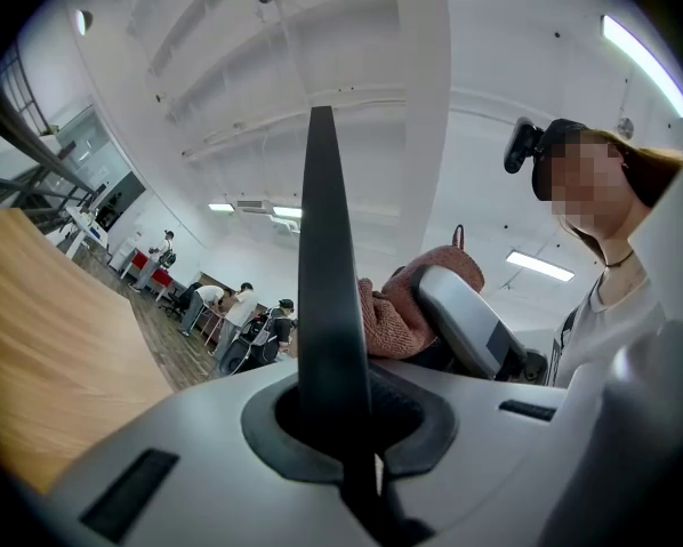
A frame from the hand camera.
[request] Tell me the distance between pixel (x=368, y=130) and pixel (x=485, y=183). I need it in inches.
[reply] 69.7 in.
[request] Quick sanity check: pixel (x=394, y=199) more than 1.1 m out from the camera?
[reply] Yep.
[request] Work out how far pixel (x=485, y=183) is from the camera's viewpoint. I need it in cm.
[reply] 179.6 cm.
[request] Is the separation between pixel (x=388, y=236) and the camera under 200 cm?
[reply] Nope.
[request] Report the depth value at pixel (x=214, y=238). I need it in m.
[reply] 5.321 m.
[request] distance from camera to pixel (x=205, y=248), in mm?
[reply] 5071 mm.
